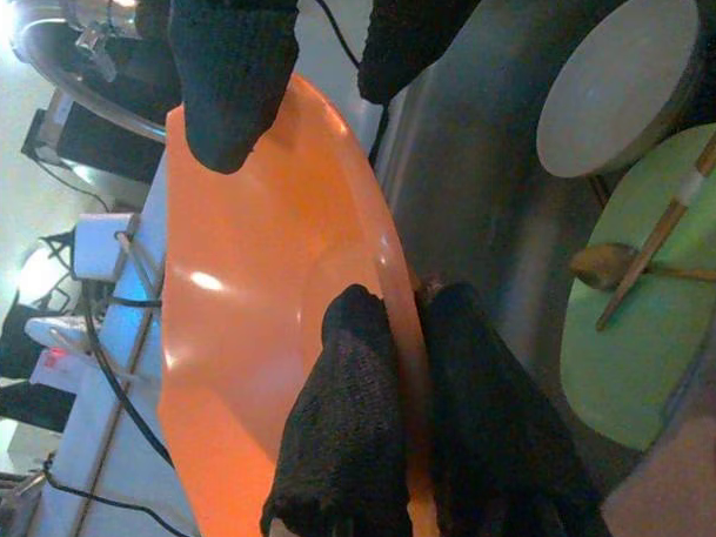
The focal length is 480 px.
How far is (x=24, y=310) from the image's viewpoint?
50.9cm

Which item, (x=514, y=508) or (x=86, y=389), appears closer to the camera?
(x=514, y=508)

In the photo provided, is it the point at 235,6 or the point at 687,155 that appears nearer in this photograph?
the point at 235,6

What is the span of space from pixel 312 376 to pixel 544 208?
0.47 meters

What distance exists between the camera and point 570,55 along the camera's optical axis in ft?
1.57

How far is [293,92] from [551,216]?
424mm

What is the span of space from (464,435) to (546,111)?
486mm

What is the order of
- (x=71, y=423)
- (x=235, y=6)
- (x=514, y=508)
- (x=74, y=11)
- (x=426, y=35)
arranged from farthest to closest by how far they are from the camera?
(x=71, y=423)
(x=74, y=11)
(x=426, y=35)
(x=235, y=6)
(x=514, y=508)

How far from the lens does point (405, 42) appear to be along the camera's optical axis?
0.386 ft

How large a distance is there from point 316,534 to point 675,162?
1.289ft

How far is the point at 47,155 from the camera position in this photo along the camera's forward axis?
638 millimetres

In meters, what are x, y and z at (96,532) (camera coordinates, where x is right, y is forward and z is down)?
(-0.253, 0.458, 0.256)

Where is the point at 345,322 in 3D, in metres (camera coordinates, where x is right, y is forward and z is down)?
(-0.002, 0.078, 0.009)

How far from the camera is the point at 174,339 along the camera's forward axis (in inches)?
9.41

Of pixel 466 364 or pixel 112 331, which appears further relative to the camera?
pixel 112 331

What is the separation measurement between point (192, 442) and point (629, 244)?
0.34 m

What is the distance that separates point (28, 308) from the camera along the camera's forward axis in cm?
51.1

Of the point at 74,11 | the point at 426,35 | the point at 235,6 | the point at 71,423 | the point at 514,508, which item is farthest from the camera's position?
the point at 71,423

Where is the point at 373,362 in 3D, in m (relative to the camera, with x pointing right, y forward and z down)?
(0.002, 0.069, 0.014)

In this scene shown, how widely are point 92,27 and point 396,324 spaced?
0.34 metres

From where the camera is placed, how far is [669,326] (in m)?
0.32

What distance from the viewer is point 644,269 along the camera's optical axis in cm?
35.2

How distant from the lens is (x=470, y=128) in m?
0.51
